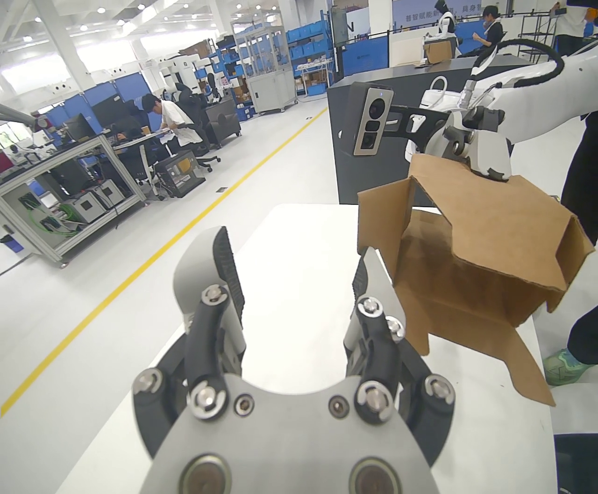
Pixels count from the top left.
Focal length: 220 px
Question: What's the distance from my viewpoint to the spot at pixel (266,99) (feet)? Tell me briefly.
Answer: Somewhere near 17 ft.

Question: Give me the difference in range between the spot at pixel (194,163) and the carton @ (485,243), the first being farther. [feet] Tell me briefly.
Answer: Looks like 9 ft.

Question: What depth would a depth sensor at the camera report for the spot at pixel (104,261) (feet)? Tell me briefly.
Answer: Somewhere near 7 ft.

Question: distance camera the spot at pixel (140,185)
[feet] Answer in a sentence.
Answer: I'd estimate 10 ft.

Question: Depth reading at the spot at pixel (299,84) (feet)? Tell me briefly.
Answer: 19 ft, roughly.

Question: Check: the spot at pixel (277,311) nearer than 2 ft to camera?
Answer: Yep.

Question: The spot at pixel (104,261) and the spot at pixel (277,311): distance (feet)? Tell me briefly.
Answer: About 8 ft.

